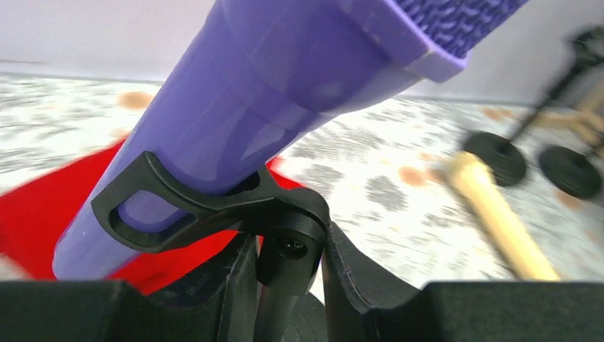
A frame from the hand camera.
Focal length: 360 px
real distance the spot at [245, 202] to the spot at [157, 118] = 1.3 in
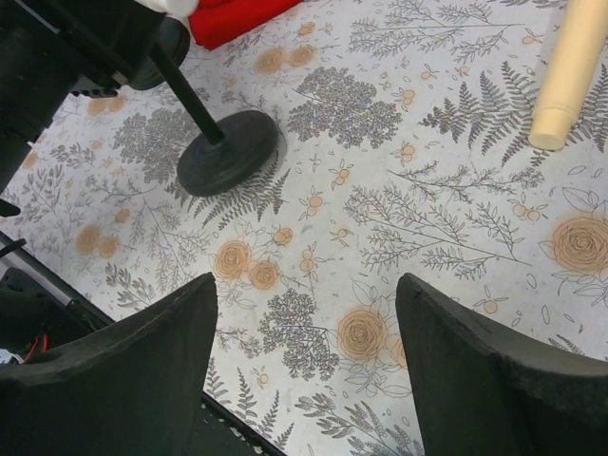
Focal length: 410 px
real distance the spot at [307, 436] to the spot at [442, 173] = 9.3 in
